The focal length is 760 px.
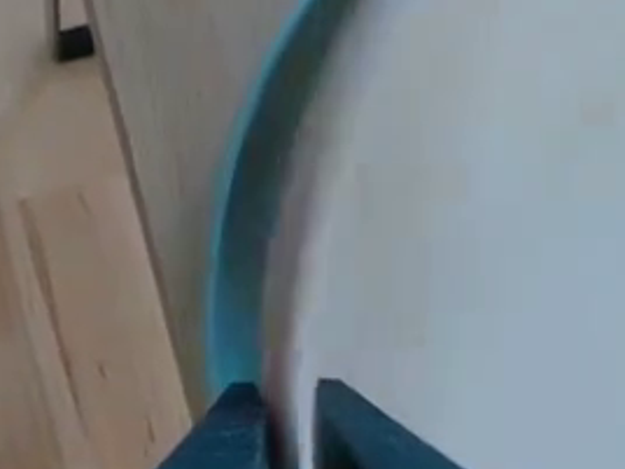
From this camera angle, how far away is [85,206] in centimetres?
28.7

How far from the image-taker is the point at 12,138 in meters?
0.275

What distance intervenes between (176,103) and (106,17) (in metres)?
0.021

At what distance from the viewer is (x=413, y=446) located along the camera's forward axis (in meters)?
0.083

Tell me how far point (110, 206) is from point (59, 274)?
0.033m

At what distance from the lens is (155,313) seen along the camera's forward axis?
0.982 feet

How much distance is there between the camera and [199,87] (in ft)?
0.496

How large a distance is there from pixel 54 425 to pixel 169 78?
191 millimetres

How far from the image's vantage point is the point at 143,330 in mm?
298

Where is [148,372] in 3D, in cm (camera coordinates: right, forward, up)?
(-6.7, 30.0, -5.6)

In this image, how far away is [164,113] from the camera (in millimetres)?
149

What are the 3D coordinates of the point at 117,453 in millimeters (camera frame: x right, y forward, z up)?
(-80, 298, -90)

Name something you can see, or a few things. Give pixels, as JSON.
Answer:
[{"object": "pale blue-green plate", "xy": [241, 169]}]

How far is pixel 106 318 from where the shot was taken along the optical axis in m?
0.292

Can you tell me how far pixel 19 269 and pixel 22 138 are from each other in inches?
1.95
